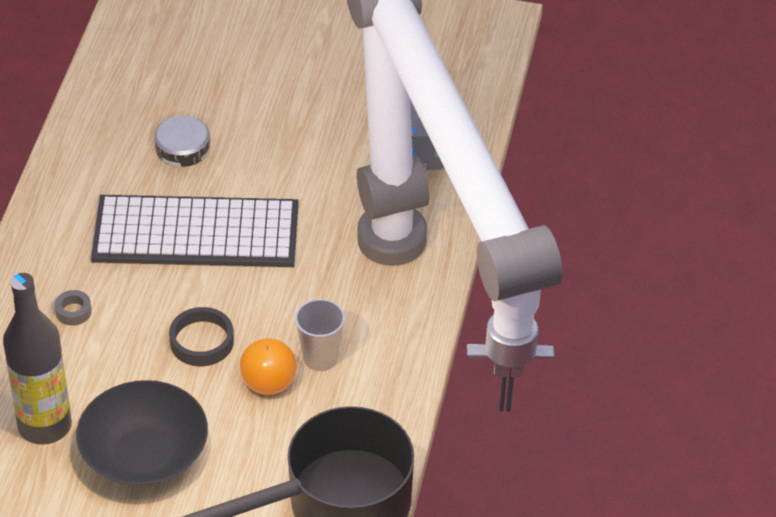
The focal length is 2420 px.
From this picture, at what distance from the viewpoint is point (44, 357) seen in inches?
127.32

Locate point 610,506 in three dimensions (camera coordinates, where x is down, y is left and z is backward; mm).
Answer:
(457, -411, -4474)

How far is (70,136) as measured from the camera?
376.9 cm

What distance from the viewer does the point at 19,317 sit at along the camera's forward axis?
320.2cm

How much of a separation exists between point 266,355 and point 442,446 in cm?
123.1

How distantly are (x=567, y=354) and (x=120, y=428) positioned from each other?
1521mm

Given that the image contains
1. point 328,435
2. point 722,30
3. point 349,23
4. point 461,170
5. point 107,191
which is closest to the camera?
point 461,170

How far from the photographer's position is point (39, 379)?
10.699ft

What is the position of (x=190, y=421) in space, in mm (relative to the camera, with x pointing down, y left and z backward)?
(226, 274, -3365)

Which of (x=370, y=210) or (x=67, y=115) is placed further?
(x=67, y=115)

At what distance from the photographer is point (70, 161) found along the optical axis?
373.2 centimetres

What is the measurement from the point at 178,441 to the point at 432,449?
1255 mm

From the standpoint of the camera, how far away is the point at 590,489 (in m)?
4.498

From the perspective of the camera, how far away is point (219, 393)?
3.430 metres

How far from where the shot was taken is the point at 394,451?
130.79 inches

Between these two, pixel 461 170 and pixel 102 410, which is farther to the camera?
pixel 102 410

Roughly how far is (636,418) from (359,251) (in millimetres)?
1168
